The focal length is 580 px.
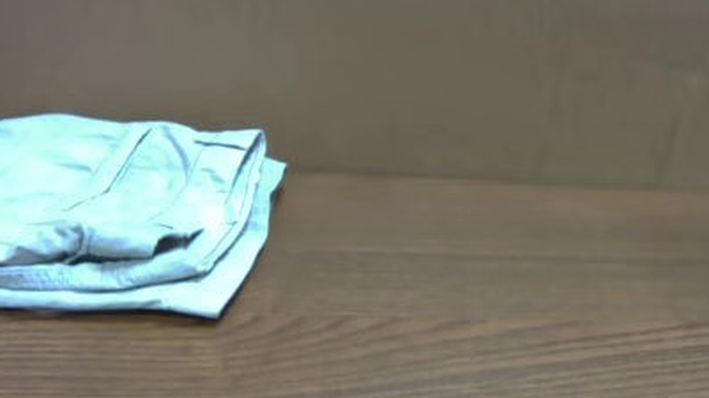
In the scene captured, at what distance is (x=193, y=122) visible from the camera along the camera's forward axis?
24.46 inches

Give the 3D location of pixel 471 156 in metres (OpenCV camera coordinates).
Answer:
(0.129, -0.046, 0.625)

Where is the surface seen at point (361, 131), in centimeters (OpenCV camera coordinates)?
(0.9, -7.0, 61.8)

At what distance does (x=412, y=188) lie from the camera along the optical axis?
1.971 ft

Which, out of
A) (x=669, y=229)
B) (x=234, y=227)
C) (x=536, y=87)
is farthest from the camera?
(x=536, y=87)

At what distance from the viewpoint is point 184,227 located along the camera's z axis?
45.0 centimetres

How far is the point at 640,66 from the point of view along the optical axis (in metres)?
0.574

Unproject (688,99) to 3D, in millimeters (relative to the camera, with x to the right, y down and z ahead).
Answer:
(358, -107, 589)

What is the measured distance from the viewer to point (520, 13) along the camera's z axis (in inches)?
21.91

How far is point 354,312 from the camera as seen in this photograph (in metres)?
0.404

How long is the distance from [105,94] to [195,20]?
0.406ft

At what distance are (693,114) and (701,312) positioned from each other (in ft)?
0.896

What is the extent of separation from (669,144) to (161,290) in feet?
1.766

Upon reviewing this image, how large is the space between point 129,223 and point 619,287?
376 mm

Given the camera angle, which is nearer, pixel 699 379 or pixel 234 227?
pixel 699 379

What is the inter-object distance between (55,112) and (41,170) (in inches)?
4.77

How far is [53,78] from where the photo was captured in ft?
1.990

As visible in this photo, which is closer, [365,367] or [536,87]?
[365,367]

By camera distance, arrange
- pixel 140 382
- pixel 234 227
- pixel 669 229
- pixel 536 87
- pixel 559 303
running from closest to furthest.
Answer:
pixel 140 382, pixel 559 303, pixel 234 227, pixel 669 229, pixel 536 87

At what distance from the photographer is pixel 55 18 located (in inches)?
22.84

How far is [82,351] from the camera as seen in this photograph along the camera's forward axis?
36.2cm

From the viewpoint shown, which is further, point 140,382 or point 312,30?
point 312,30

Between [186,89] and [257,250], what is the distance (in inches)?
9.03
